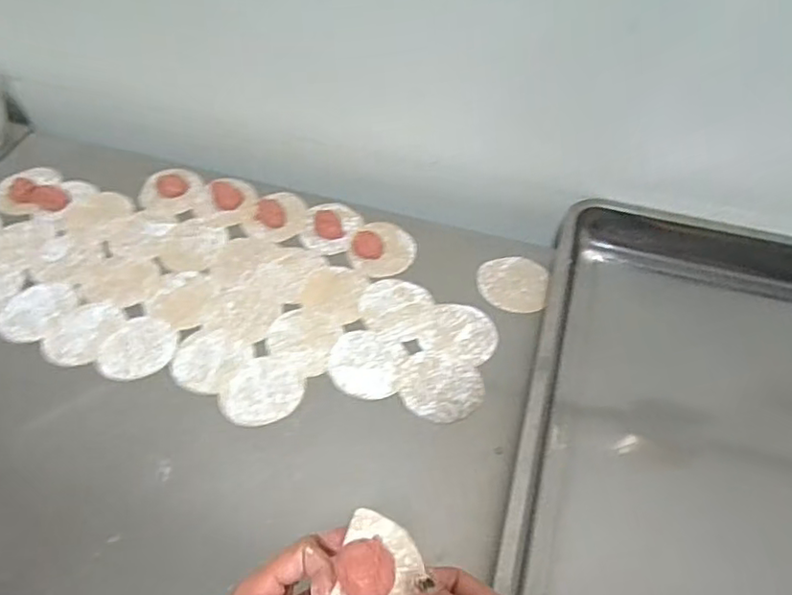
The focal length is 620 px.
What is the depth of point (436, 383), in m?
0.617
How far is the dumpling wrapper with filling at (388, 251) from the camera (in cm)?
72.5
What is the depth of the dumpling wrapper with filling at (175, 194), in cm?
77.2
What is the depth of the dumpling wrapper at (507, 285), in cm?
69.9
